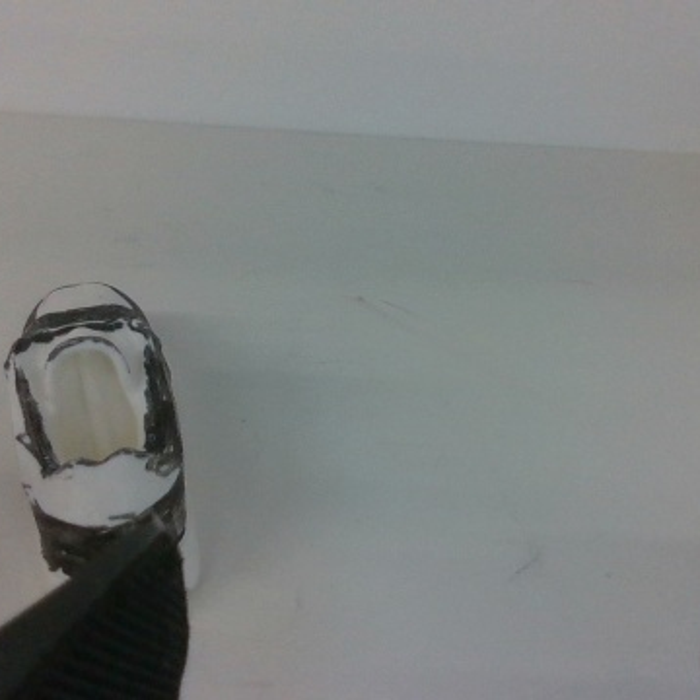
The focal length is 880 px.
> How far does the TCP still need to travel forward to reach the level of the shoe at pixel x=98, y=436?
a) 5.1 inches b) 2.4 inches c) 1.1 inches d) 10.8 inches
a) 5.1 inches
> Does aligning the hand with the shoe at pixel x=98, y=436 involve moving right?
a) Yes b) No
b) No
